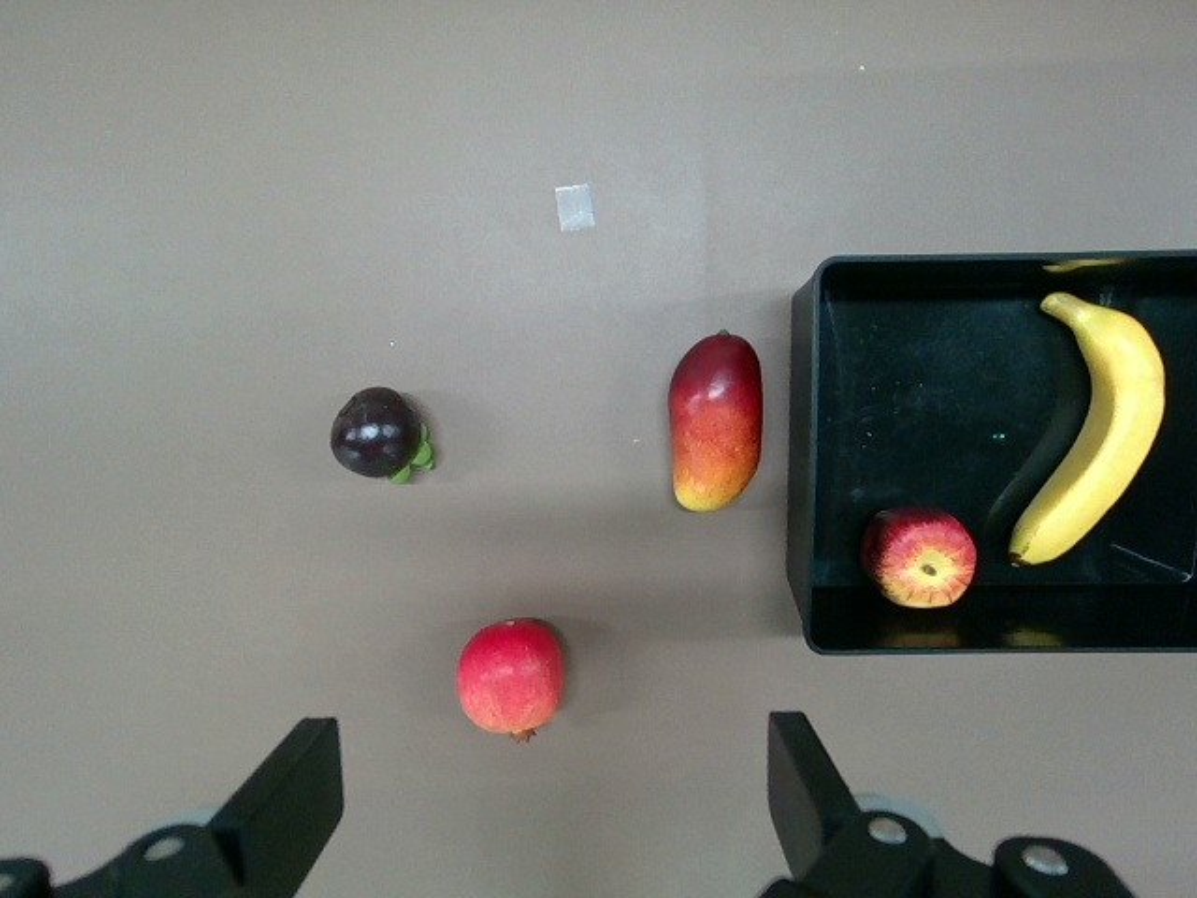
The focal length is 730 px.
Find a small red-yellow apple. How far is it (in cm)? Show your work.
Position in the image: (917, 550)
Endpoints: (918, 507), (918, 607)
Apparent span = 607 - 507 = 100 px
Actual span ≈ 6.6 cm
Distance = focal length × actual span / apparent span = 730 × 6.6 / 100 = 48.2 cm
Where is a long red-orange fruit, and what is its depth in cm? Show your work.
Position in the image: (717, 397)
Endpoints: (715, 335), (715, 509)
Apparent span = 509 - 335 = 174 px
Actual span ≈ 11.7 cm
Distance = focal length × actual span / apparent span = 730 × 11.7 / 174 = 49.1 cm
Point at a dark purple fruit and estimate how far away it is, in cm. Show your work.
Position in the image: (380, 434)
Endpoints: (346, 404), (410, 468)
Apparent span = √((410 - 346)² + (468 - 404)²) = 91 px
Actual span ≈ 6.1 cm
Distance = focal length × actual span / apparent span = 730 × 6.1 / 91 = 48.9 cm
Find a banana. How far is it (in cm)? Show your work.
Position in the image: (1124, 363)
Endpoints: (1078, 542), (1108, 308)
Apparent span = √((1108 - 1078)² + (542 - 308)²) = 236 px
Actual span ≈ 16.0 cm
Distance = focal length × actual span / apparent span = 730 × 16.0 / 236 = 49.5 cm
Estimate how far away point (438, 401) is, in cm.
53.1
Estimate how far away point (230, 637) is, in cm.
56.6
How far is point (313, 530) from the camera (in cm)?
55.0
